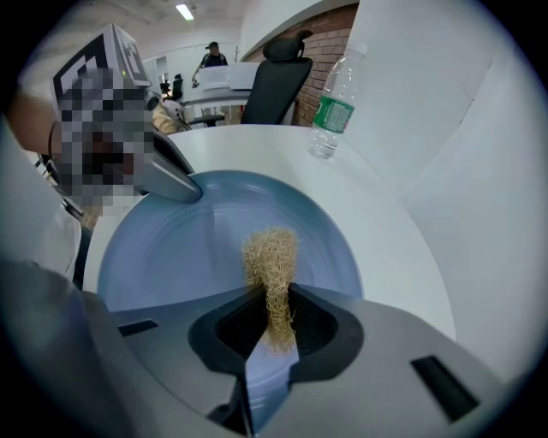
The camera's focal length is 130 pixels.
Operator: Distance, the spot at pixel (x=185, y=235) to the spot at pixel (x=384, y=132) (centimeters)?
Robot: Around 43.7 centimeters.
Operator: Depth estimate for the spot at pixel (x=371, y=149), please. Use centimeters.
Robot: Around 27.3 centimeters.
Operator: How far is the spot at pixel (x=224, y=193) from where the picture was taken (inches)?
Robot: Around 5.9 inches.
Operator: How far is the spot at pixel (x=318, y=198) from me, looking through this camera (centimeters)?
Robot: Around 18.4 centimeters.
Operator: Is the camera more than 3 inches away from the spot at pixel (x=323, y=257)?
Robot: Yes.
